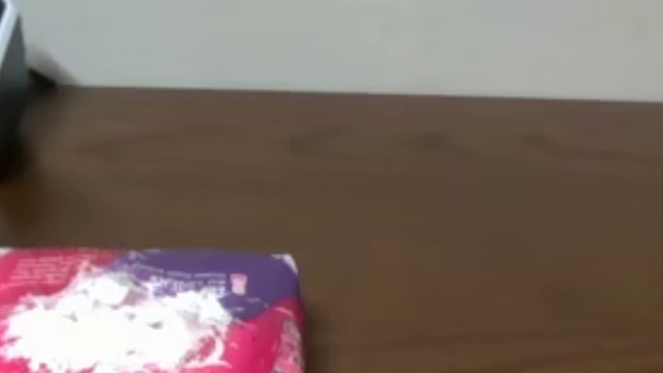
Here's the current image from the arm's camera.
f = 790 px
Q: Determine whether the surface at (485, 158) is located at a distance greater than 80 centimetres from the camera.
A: no
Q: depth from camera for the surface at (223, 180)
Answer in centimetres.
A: about 49.4 centimetres
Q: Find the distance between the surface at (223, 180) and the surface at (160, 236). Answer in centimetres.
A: about 7.2 centimetres
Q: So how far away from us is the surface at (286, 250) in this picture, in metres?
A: about 0.430 metres
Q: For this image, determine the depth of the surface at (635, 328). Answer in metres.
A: about 0.389 metres
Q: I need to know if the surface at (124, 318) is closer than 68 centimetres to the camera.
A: yes
